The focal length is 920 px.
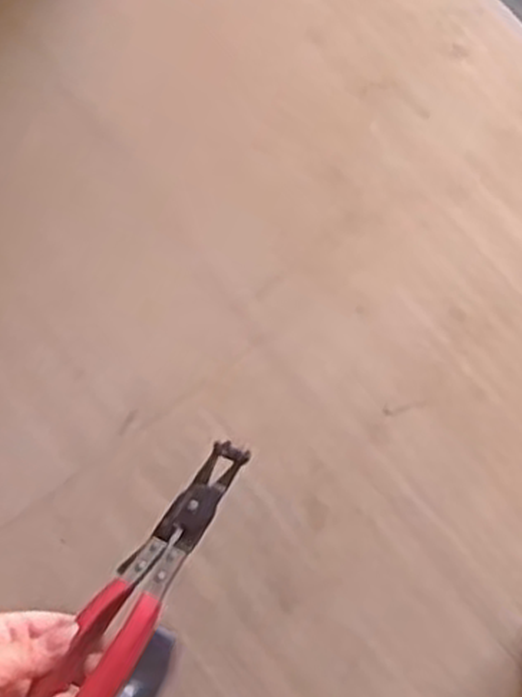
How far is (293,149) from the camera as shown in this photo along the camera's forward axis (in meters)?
1.621

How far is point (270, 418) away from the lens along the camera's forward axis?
1.460 meters

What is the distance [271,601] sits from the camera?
1.355m

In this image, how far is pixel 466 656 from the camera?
1.335 metres

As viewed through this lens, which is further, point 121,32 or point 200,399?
point 121,32

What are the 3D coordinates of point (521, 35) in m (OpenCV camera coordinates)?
(0.486, -0.586, 1.671)

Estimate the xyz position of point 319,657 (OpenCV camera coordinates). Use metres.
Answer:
(0.085, 0.445, 1.336)

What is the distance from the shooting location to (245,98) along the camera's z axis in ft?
5.378

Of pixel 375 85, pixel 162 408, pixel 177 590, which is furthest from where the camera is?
pixel 375 85

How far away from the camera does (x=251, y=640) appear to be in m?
1.338

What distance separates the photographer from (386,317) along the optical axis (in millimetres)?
1507

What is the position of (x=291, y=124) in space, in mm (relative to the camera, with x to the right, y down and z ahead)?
(55, -402, 1635)

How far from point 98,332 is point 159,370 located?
0.376 feet

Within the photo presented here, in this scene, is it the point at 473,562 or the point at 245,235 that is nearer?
the point at 473,562

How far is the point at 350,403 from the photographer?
4.747ft

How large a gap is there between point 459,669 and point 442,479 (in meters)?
0.276

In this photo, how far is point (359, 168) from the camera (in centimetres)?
161.5

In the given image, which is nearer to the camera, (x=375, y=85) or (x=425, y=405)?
(x=425, y=405)

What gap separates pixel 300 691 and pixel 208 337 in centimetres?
55.5

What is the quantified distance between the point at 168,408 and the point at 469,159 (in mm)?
687

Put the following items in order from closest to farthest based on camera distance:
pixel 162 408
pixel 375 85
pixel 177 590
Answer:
pixel 177 590, pixel 162 408, pixel 375 85

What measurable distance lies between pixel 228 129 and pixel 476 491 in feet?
2.459

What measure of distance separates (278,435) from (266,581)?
223 mm
